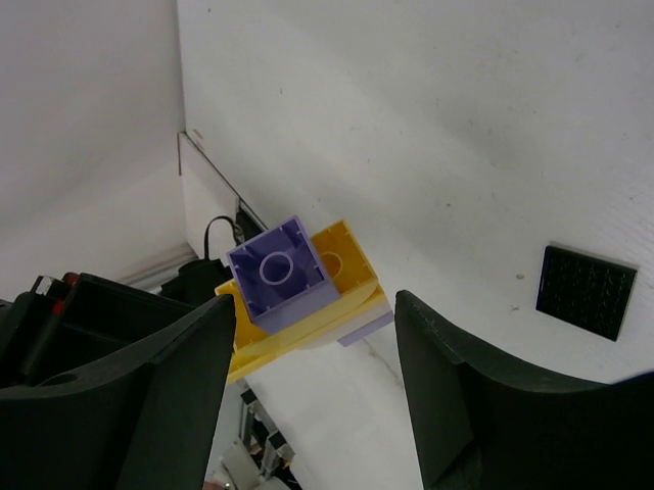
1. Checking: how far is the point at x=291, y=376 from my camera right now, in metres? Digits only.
0.688
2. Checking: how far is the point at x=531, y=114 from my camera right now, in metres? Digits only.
0.228
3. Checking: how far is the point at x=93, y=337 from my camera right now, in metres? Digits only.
0.185
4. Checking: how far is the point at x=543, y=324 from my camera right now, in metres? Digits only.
0.272
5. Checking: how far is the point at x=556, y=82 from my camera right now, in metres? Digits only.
0.212
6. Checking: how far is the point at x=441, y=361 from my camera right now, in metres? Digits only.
0.087
